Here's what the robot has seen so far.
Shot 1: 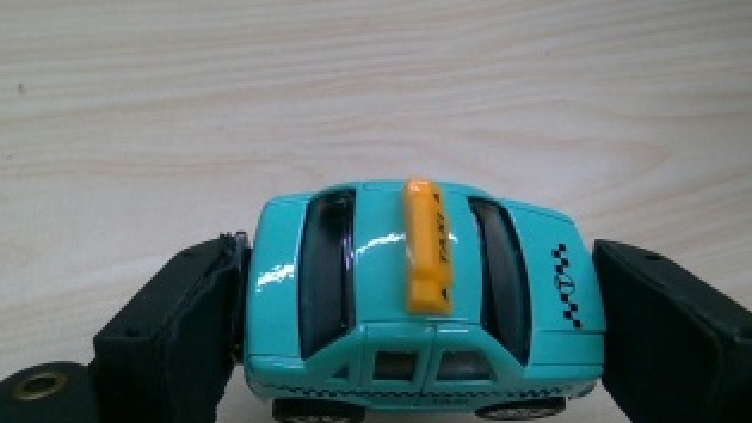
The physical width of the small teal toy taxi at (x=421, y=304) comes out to 3.5 centimeters.
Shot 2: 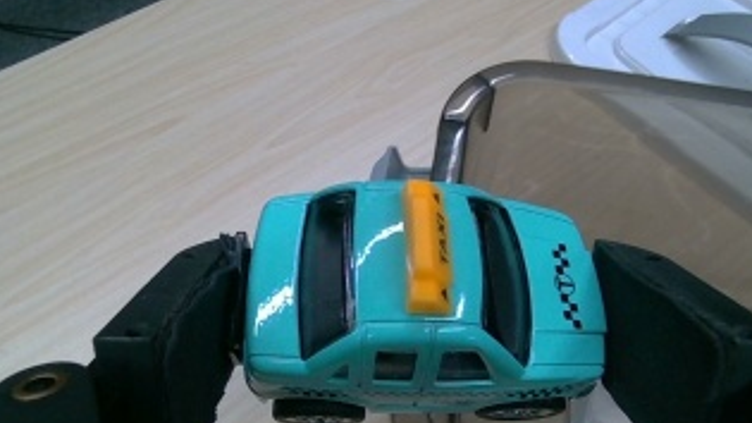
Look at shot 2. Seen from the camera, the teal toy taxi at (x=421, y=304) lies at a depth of 7.2 centimeters.
